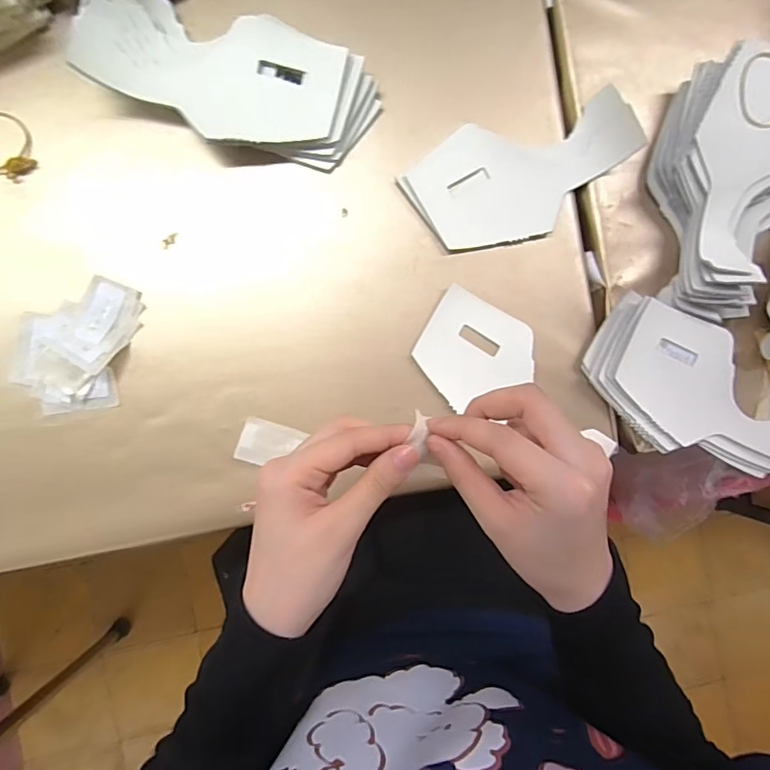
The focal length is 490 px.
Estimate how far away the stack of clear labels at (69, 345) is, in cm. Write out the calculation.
Edge pixels: (95, 276), (94, 408)
Actual span ≈ 9.8 cm
Span in pixels = √((95 − 94)² + (408 − 276)²) = 132 px
Depth = focal length × actual span ÷ span in pixels = 490 × 9.8 ÷ 132 = 36.4 cm
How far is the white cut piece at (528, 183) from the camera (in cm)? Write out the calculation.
Edge pixels: (434, 232), (618, 91)
Actual span ≈ 18.5 cm
Span in pixels = √((618 − 434)² + (232 − 91)²) = 232 px
Depth = focal length × actual span ÷ span in pixels = 490 × 18.5 ÷ 232 = 39.1 cm
